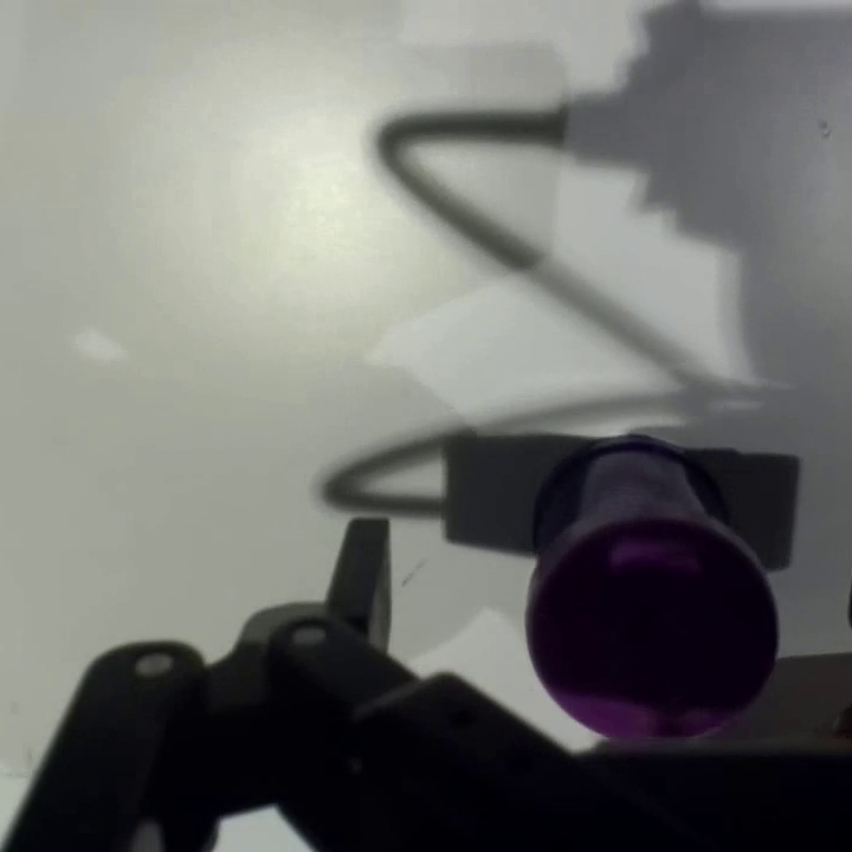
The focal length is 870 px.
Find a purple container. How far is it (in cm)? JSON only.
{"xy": [650, 599], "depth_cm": 15.5}
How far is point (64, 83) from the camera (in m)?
0.198
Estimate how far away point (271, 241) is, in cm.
20.2
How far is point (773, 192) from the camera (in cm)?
18.7
